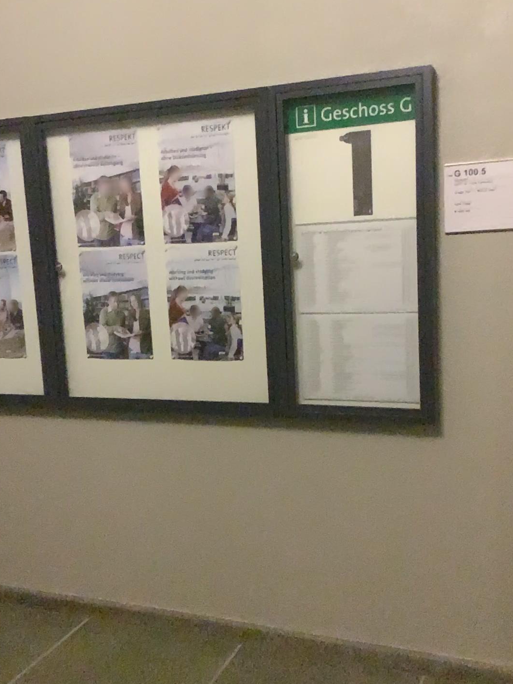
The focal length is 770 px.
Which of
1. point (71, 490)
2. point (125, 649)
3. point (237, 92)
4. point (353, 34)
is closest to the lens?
point (353, 34)

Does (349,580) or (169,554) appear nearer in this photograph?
(349,580)

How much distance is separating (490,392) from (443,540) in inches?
21.2

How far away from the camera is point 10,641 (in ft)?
9.65

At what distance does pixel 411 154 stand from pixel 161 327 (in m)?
1.10

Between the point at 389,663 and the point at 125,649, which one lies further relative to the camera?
the point at 125,649

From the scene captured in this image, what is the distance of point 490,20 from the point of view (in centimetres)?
229

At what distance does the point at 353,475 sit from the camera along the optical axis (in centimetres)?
268

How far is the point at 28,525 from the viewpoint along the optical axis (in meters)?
3.28

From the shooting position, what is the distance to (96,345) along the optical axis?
299 centimetres

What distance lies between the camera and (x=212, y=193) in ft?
8.93

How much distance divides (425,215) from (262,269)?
22.5 inches

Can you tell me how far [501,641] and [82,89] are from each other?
2.45 m

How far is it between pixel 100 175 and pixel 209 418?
0.99 meters

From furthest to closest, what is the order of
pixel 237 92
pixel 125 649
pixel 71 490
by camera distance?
pixel 71 490
pixel 125 649
pixel 237 92

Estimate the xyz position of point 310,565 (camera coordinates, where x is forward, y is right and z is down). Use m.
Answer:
(2.79, 0.19, 0.81)

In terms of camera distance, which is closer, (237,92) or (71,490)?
(237,92)

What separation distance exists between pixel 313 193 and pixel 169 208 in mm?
558

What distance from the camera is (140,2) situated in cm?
271

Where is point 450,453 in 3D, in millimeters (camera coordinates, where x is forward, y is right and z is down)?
(2534, 642, 370)

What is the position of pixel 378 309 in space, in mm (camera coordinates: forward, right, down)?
(2553, 407, -109)

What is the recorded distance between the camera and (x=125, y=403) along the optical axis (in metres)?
2.98

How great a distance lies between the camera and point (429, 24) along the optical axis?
2353mm
